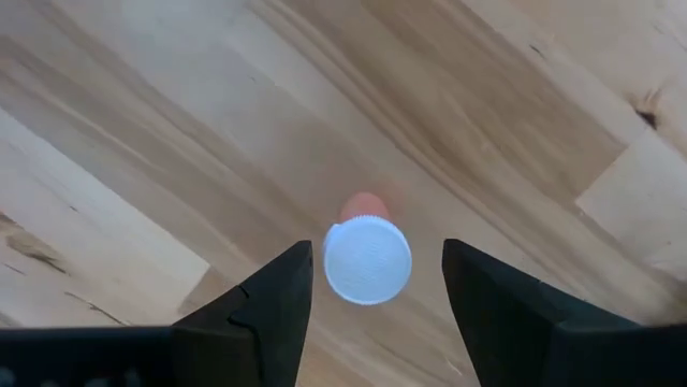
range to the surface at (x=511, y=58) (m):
0.150
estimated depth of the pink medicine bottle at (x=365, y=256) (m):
0.102
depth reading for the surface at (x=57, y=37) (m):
0.151
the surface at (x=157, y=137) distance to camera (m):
0.159
